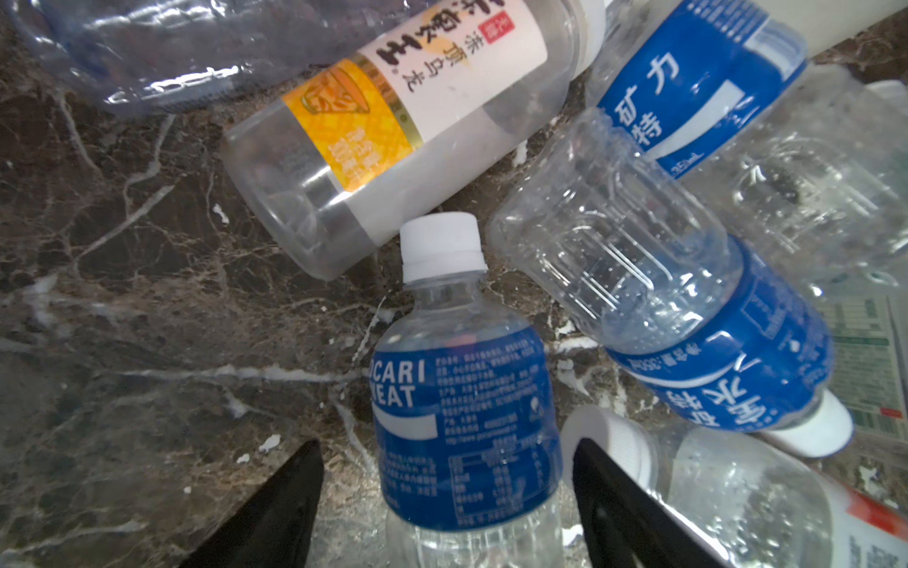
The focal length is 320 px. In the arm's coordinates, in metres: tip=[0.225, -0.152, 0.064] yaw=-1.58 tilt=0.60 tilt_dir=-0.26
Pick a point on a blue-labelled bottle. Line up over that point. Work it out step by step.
Blue-labelled bottle: pixel (466, 383)
Going straight down, the gripper lands at: (442, 458)
Offset right in the picture ≈ 0.005 m
Offset up in the picture ≈ 0.022 m
Picture right, in the arm's axes = (cos(yaw), sin(yaw)) = (cos(-1.58), sin(-1.58)) = (-0.009, -1.000)
Picture up, in the arm's axes = (-sin(yaw), cos(yaw)) = (1.000, -0.009)
Move = offset right × picture right + offset up × picture up = 0.005 × (-0.009, -1.000) + 0.022 × (1.000, -0.009) = (0.022, -0.005) m
New position = tip + move = (0.225, -0.152) + (0.022, -0.005) = (0.247, -0.157) m
Length of the move = √(0.022² + (-0.005)²) = 0.023 m
Lined up before moving (within 0.02 m)? 0.023 ≥ 0.02, so no
